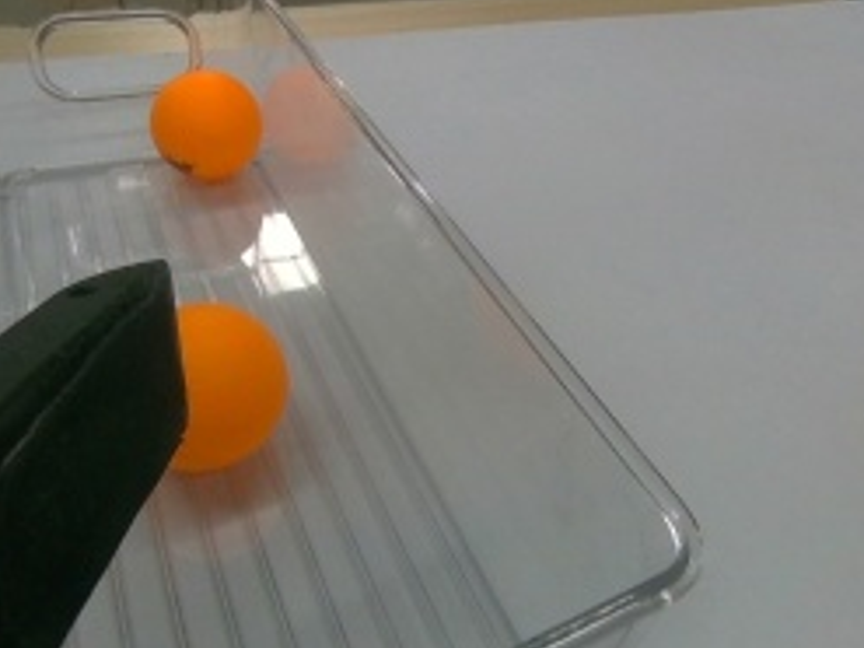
**Swinging the camera left or right: which one points it more away from the orange ball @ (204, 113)?**
Right

**Ignoring the half of the frame that the orange ball is in, which half remains to look at, left or right?**
Right

